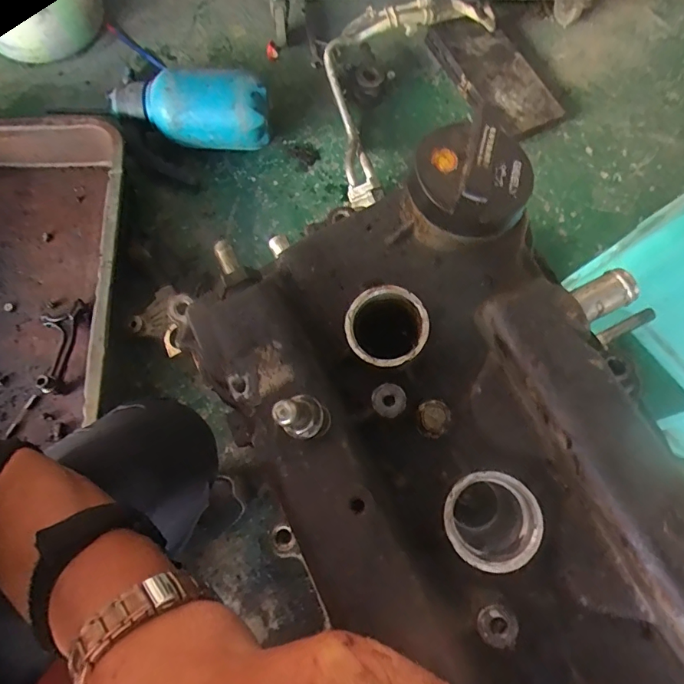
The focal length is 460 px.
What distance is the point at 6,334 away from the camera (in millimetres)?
762

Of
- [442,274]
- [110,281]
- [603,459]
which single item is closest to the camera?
[603,459]

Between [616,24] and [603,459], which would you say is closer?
[603,459]

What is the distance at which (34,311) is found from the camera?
0.760 metres

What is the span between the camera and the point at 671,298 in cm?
61.5

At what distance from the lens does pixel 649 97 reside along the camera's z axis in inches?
38.21

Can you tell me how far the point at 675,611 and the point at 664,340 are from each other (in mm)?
625

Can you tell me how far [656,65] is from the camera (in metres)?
0.998

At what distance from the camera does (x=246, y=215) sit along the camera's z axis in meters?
0.873

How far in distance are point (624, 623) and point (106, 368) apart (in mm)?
756

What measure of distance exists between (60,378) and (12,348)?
106mm

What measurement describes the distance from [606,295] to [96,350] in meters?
0.664

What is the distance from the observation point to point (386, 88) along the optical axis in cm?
95.5

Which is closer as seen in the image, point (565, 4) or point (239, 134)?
point (239, 134)

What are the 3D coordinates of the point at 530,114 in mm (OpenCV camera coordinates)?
(374, -451, 905)

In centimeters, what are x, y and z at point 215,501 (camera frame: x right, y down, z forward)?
(-18.5, 23.4, 67.0)

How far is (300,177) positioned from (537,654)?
2.799 ft

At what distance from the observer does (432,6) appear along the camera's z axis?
2.903 ft

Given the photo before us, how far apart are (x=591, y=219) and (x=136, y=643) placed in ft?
3.217

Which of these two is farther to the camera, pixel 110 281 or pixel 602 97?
pixel 602 97

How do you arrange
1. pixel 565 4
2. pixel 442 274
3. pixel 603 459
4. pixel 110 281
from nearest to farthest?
pixel 603 459 < pixel 442 274 < pixel 110 281 < pixel 565 4

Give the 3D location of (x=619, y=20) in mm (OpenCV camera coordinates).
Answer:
(627, -726, 1028)

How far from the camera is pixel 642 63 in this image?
0.997 m
